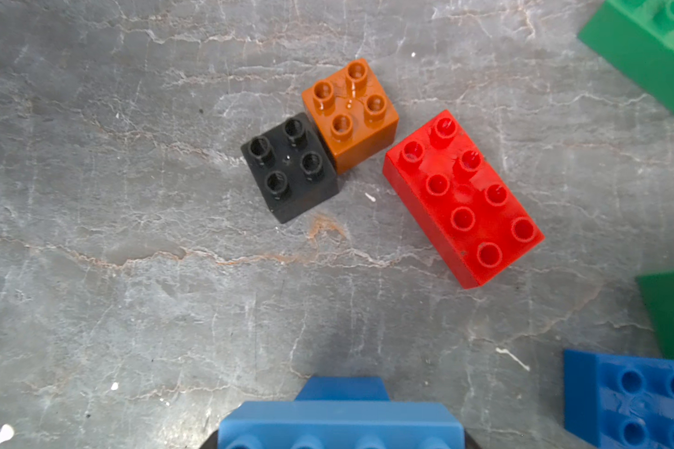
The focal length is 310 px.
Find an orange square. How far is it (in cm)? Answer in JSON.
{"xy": [349, 106], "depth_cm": 13.2}
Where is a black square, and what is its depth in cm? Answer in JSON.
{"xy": [288, 160], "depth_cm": 13.1}
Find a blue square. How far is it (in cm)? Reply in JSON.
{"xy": [629, 396], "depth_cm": 10.9}
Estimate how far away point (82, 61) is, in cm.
16.5
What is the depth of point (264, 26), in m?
0.161
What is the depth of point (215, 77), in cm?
16.0
